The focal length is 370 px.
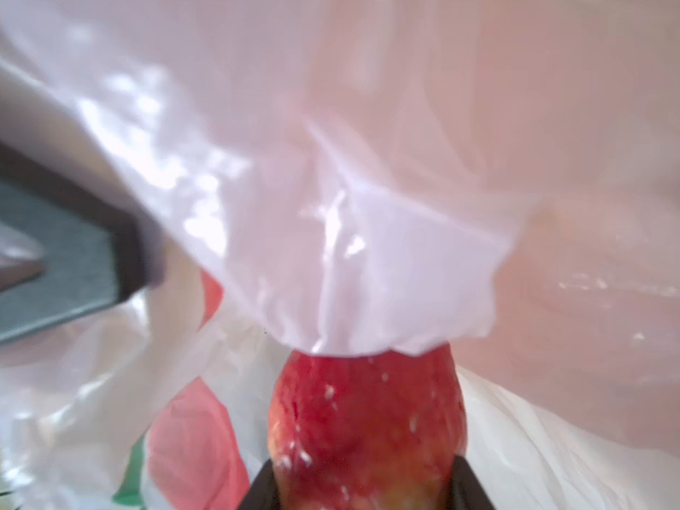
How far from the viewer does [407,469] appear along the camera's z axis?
78mm

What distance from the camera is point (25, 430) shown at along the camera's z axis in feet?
0.263

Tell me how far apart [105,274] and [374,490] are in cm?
6.5

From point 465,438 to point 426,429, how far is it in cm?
1.6

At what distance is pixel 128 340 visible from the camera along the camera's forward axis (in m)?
0.077

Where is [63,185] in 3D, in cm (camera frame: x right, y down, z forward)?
(-4.4, -1.0, 6.2)

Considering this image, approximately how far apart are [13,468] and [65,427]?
1.3 cm

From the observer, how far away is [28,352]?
0.077 meters

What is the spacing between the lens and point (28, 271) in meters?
0.069

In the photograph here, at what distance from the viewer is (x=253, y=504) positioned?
76 millimetres

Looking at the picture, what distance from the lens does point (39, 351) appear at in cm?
7.7

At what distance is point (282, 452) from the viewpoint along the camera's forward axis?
0.274 ft

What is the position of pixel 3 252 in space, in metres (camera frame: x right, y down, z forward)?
(-0.061, 0.000, 0.071)

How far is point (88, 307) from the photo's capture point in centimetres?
6.6

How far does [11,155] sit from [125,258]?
0.071 feet

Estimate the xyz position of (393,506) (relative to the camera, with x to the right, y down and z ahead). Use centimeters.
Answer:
(1.2, 5.0, 7.6)
